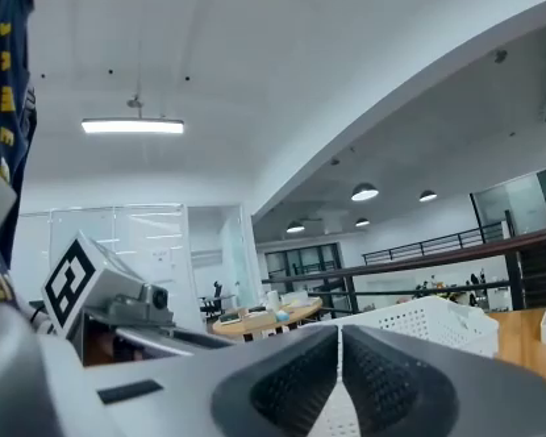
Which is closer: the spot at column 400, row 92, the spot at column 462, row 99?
The spot at column 400, row 92.
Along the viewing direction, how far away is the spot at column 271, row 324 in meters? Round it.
Around 1.3 m.
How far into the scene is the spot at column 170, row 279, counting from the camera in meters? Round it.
Around 2.9 m.
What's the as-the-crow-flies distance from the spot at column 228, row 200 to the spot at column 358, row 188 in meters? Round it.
Around 2.3 m.
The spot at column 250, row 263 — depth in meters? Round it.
Around 3.4 m.
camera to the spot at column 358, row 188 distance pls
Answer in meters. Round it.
Around 3.4 m.
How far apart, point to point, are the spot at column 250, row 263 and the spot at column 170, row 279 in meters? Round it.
Around 1.3 m.
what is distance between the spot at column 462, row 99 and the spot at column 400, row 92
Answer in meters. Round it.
Around 2.8 m.
